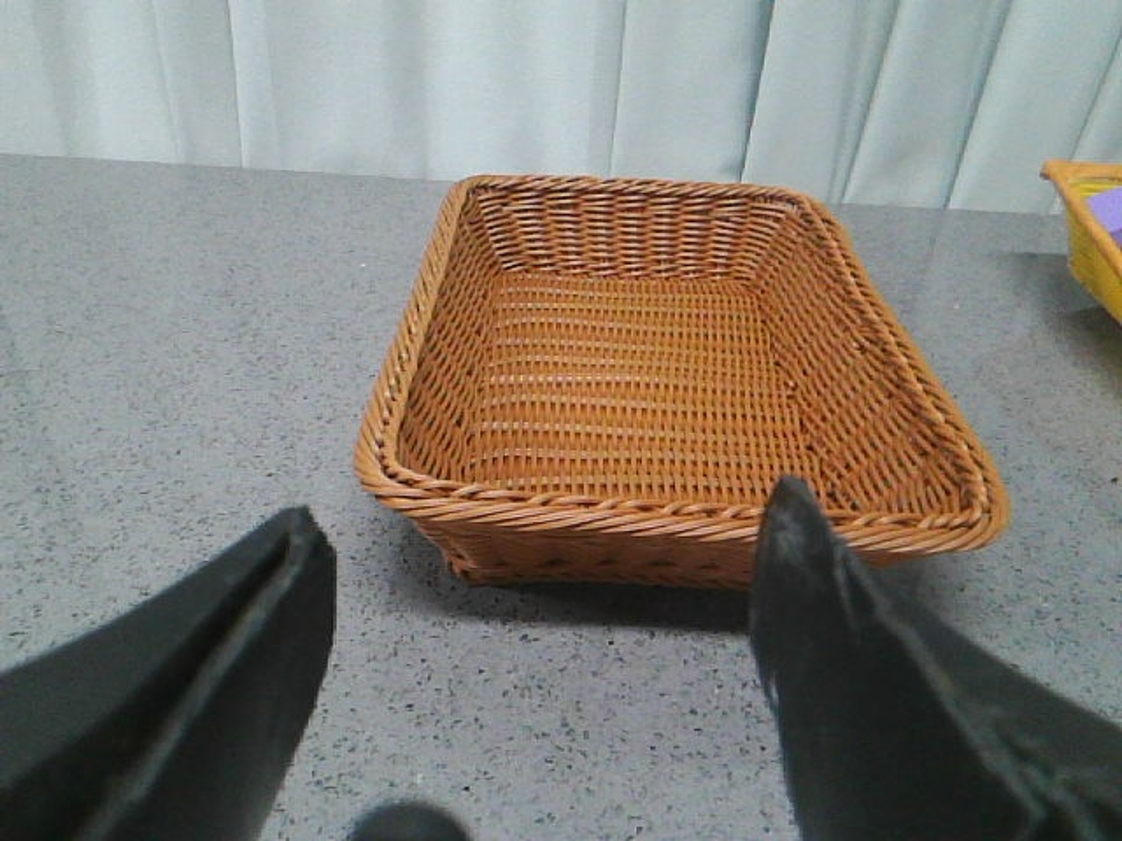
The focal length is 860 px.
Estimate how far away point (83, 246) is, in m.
0.604
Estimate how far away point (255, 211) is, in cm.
67.5
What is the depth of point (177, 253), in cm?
60.4
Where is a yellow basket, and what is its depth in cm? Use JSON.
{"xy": [1093, 253], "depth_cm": 55.0}
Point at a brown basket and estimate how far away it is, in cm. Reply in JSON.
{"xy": [621, 354], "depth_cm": 49.7}
